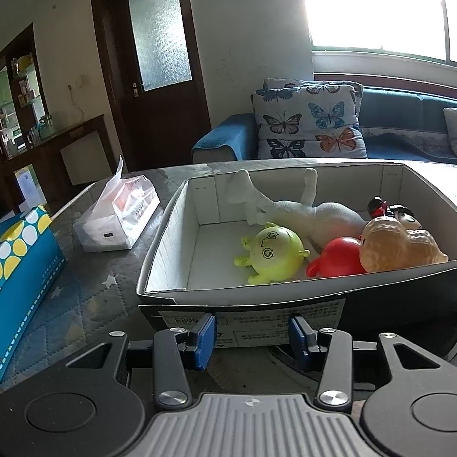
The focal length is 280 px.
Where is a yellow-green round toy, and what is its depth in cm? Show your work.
Location: (277, 255)
Edge pixels: (252, 268), (298, 236)
Apparent size = sqrt((298 - 252)^2 + (268 - 236)^2) = 56 px
True size: about 4.8 cm
Depth = focal length * true size / apparent size = 280 * 4.8 / 56 = 24.0 cm
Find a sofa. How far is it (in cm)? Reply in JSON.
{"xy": [418, 113], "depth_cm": 142.2}
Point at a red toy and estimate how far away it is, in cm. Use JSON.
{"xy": [340, 256], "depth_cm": 21.6}
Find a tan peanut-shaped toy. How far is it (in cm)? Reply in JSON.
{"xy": [396, 247], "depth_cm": 17.5}
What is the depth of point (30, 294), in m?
0.256
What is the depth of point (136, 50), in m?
1.777
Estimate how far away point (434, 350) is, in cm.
18.3
